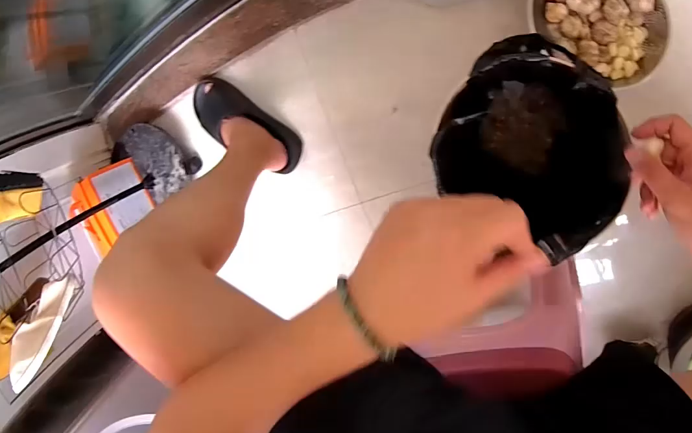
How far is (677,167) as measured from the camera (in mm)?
243

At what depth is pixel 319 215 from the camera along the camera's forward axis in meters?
0.78

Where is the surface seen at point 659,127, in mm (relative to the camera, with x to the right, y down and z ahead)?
(252, -82, 248)

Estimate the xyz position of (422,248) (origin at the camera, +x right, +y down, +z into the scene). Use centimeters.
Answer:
(4.1, 1.7, 21.3)

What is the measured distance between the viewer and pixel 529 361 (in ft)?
1.52

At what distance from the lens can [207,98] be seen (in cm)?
76.7

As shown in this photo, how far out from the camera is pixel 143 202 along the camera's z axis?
0.85 metres

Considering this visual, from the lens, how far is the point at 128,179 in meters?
0.82

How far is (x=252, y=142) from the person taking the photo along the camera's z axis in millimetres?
709

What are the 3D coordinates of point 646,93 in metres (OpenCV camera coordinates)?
(0.455, -0.210, 0.472)

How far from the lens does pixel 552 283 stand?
0.57 metres

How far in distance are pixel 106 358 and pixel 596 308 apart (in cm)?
97.4

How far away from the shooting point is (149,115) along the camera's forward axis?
860 mm
